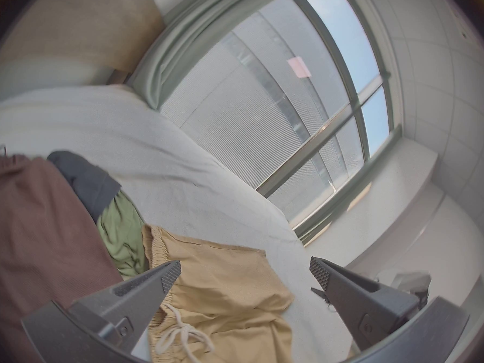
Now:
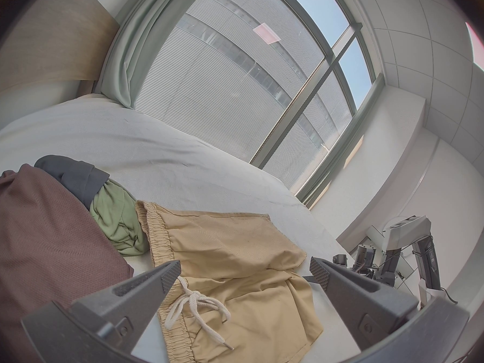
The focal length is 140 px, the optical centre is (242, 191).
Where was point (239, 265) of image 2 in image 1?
[231, 305]
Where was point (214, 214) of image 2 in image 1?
[214, 244]
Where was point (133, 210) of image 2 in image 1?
[139, 232]
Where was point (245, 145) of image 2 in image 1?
[255, 170]
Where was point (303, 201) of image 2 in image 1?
[300, 236]
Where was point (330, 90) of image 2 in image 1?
[348, 134]
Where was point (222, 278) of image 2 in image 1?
[212, 314]
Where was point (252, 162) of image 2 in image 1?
[258, 189]
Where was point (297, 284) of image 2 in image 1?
[279, 326]
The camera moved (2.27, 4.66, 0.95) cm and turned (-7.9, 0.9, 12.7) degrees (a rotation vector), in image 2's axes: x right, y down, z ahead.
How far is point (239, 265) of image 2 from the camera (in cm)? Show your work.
Match in image 1: (231, 305)
Lens distortion: too large to triangulate
Depth by eye ≈ 21.8 cm
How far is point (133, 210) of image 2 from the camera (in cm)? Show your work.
Match in image 1: (139, 232)
Lens distortion: too large to triangulate
Depth by eye ≈ 20.0 cm
